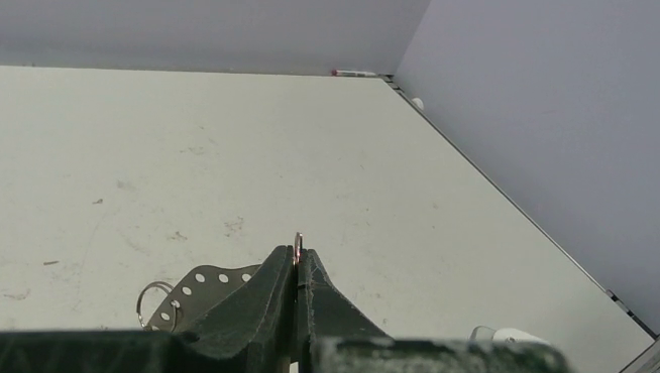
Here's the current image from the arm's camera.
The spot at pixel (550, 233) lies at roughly 816 millimeters from the camera.
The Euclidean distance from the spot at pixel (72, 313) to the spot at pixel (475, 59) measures 836 millimeters.
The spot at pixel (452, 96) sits 960 millimeters from the camera.
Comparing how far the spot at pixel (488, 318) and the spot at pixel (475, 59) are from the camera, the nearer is the spot at pixel (488, 318).
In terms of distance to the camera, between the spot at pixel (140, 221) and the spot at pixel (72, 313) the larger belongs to the spot at pixel (140, 221).
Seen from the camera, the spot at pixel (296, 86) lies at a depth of 841 millimeters.
